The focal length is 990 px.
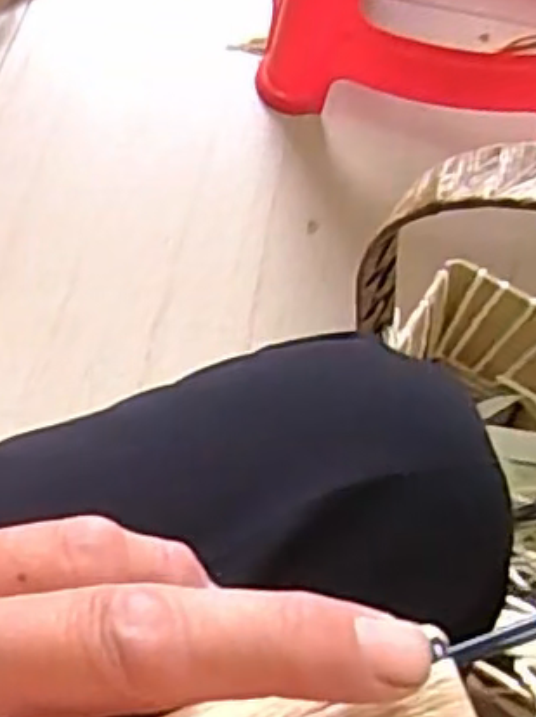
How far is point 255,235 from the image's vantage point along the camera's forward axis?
87.1 centimetres

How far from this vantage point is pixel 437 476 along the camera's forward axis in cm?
30.0

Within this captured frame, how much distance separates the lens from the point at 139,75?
91.7cm

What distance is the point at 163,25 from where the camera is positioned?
945 mm

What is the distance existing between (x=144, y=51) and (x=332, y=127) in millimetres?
196

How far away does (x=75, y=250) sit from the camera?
84.1 centimetres

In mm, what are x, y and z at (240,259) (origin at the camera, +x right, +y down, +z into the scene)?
(-25, -86, 856)

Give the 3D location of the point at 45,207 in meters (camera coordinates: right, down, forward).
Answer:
(-0.195, -0.133, 0.854)

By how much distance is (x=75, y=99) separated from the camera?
905 mm

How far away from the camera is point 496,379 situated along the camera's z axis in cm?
73.0

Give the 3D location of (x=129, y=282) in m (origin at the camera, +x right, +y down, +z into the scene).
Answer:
(-0.119, -0.066, 0.838)

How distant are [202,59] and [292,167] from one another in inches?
5.48

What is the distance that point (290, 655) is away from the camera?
163 mm

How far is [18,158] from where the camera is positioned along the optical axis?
2.839 feet
